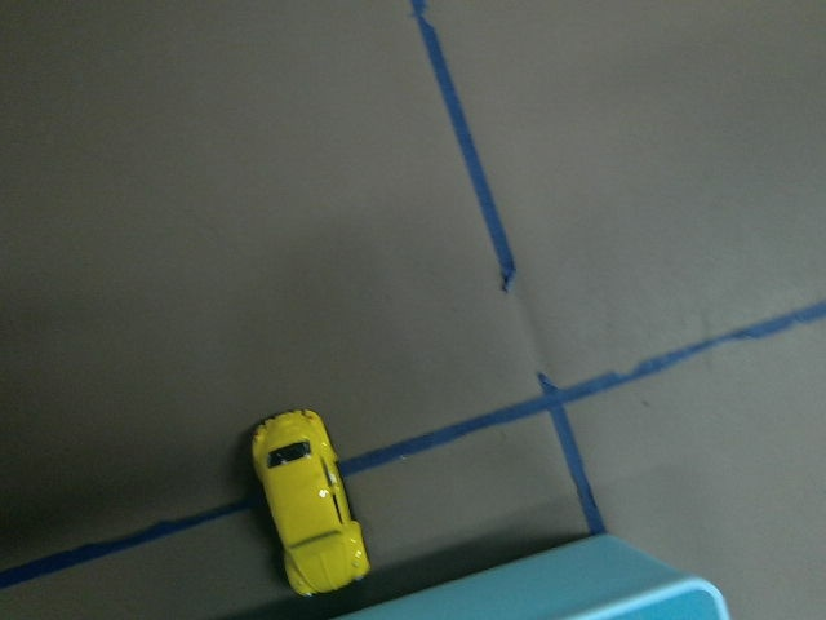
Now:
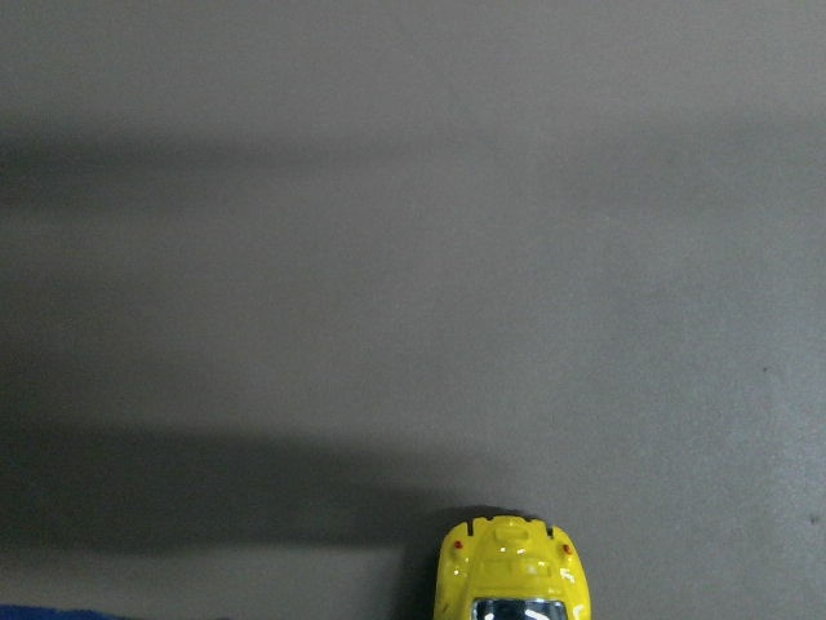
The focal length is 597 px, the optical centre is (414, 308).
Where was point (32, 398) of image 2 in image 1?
[13, 446]
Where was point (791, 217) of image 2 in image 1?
[381, 217]
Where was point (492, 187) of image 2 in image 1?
[224, 252]
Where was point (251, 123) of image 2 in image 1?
[83, 260]
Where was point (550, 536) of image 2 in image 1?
[303, 415]
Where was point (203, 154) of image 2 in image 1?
[62, 285]
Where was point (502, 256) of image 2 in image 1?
[241, 285]
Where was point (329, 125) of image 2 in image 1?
[126, 248]
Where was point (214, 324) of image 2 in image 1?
[100, 372]
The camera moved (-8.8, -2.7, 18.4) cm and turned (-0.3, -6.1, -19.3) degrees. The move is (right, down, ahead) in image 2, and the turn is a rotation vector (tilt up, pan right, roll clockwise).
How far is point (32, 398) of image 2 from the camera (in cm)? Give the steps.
Match in image 1: (13, 446)
Lens distortion: small
Without the rotation = (13, 446) rotated by (0.3, 6.1, 19.3) degrees = (78, 313)
Parallax in y = 313 - 398 = -85 px
Pixels from centre = 313 - 308 = 5 px
Depth = (focal length · move down - pixels from centre · move ahead) / parallax = (597 · (-2.7) - 5 · 18.4) / (-85) = (-1611.9 - 92) / (-85) = -1703.9 / (-85) = 20.0 cm
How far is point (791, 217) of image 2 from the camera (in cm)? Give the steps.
Match in image 1: (381, 217)
Lens distortion: small
Without the rotation = (381, 217) rotated by (0.3, 6.1, 19.3) degrees = (476, 218)
Parallax in x = 476 - 791 = -315 px
Pixels from centre = 476 - 414 = 62 px
Depth = (focal length · move right - pixels from centre · move ahead) / parallax = (597 · (-8.8) - 62 · 18.4) / (-315) = (-5253.6 - 1140.8) / (-315) = -6394.4 / (-315) = 20.3 cm
